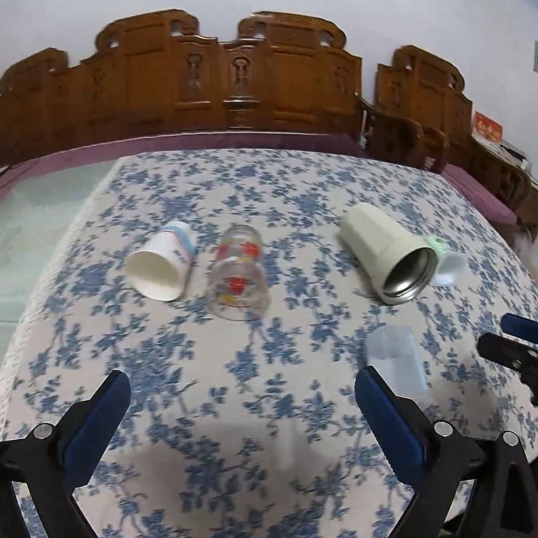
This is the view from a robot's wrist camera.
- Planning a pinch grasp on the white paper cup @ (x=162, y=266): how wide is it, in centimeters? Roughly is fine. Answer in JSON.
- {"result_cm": 9}
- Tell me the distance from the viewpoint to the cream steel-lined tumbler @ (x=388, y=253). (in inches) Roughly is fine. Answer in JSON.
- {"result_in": 11}
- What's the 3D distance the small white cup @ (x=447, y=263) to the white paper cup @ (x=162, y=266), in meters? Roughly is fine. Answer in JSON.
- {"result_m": 0.39}
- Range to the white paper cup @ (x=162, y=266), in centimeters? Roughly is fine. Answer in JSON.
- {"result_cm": 29}
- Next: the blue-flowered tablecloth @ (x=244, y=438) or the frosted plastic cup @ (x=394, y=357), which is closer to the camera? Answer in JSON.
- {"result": "blue-flowered tablecloth"}
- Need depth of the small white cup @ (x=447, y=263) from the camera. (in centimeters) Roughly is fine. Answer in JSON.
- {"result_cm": 33}
